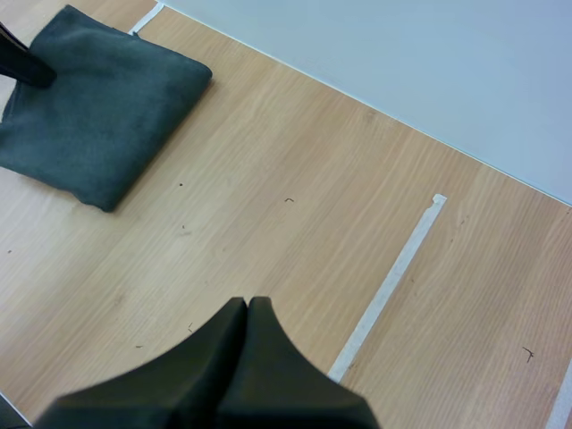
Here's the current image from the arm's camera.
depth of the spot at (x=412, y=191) 35.9 cm
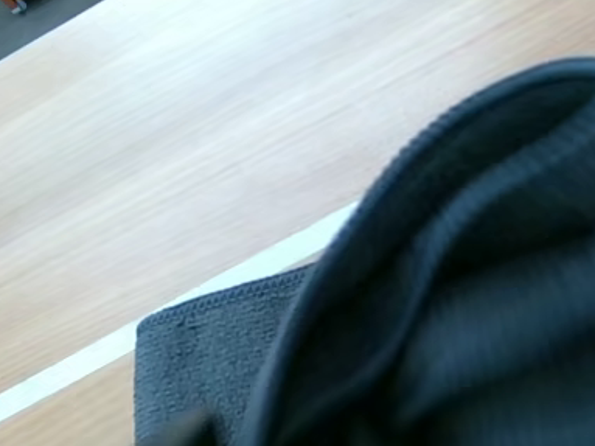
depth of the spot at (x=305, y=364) 11.6 cm
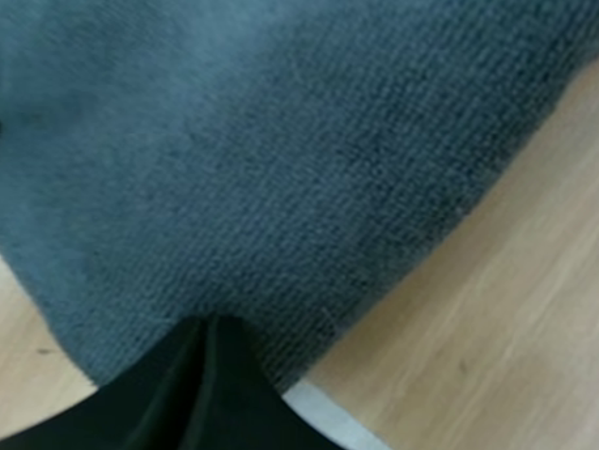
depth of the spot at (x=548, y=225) 12.2 cm
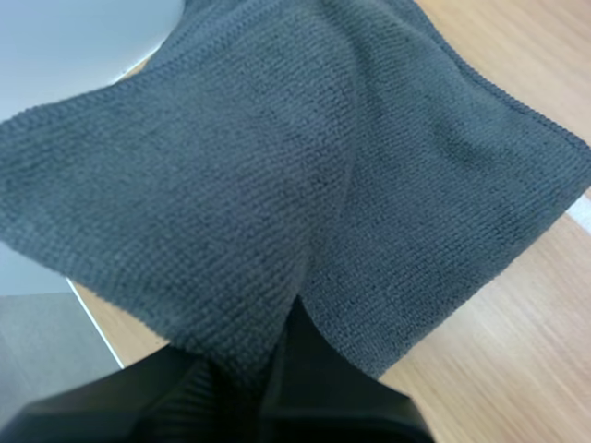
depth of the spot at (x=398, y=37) 17.0 cm
